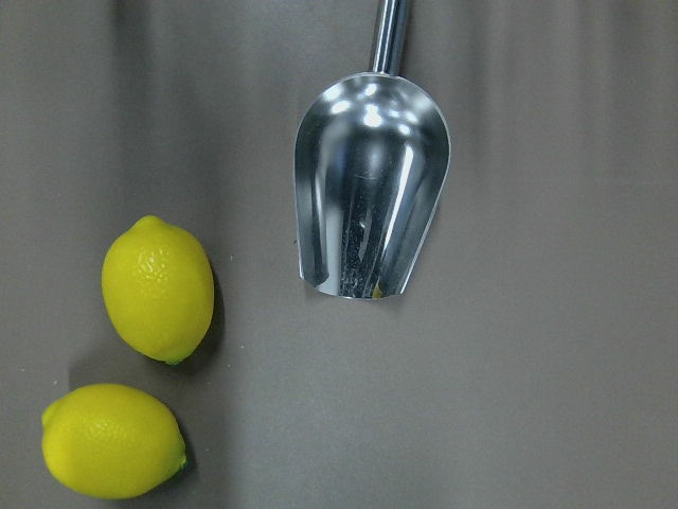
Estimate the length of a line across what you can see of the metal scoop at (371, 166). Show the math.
Physical size ≈ 15.6 cm
Opposite edges: (371, 55), (371, 298)
Size in pixels = 298 − 55 = 243 px
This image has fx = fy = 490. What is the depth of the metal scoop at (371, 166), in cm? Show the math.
Depth = focal length × physical size / size in pixels = 490 × 15.6 / 243 = 31.5 cm
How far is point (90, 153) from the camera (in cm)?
33.7
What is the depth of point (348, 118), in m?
0.305
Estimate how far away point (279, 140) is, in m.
0.339
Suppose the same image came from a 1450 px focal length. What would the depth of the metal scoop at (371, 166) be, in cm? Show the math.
Depth = focal length × physical size / size in pixels = 1450 × 15.6 / 243 = 93.1 cm
